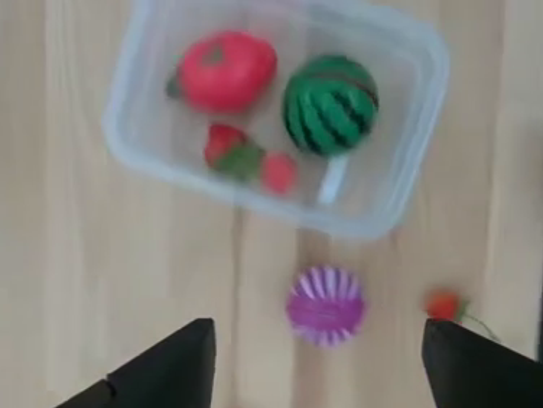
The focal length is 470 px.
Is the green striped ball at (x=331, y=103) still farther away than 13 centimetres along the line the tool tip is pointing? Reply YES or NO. YES
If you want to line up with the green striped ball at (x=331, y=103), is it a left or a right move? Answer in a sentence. Horizontally, the green striped ball at (x=331, y=103) is offset from the gripper to the right.
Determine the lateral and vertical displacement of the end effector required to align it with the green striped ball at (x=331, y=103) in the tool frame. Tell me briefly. You'd move 2.0 centimetres to the right and 4.9 centimetres up.
